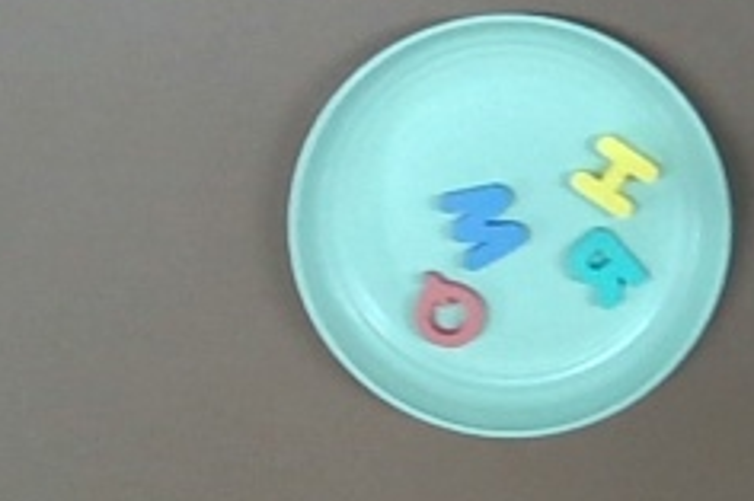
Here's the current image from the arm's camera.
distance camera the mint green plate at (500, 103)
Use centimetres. 57.3
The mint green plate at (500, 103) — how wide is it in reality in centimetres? 20.0
